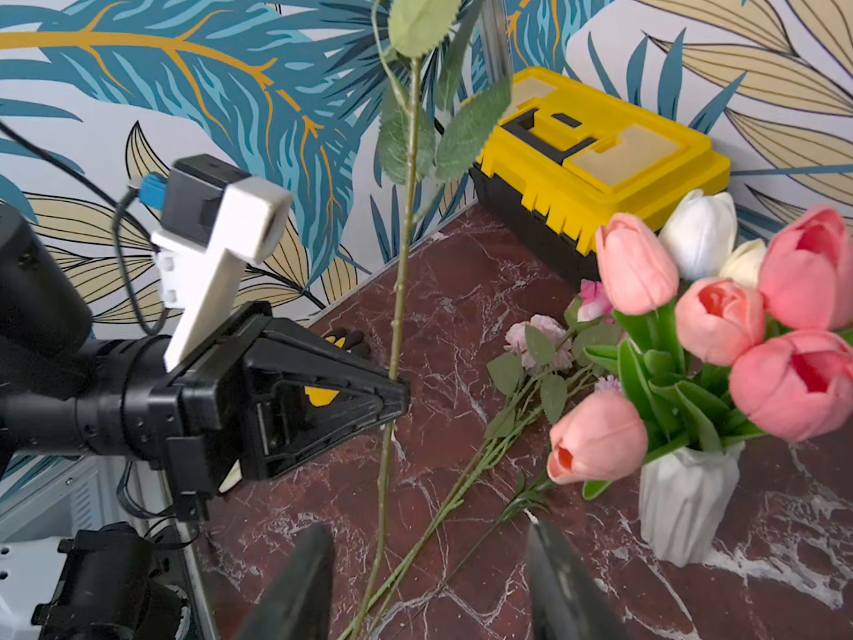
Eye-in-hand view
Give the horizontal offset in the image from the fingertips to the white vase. Best guess: 172 mm to the right.
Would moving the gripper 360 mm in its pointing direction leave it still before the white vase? Nope
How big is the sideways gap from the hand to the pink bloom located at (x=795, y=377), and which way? I'd say 131 mm to the right.
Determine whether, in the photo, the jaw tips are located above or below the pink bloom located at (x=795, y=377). The jaw tips appear below the pink bloom located at (x=795, y=377) in the photo.
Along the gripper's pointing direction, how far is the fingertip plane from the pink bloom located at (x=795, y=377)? Looks like 73 mm.
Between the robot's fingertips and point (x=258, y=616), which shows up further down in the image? In the image, point (x=258, y=616) appears further down.
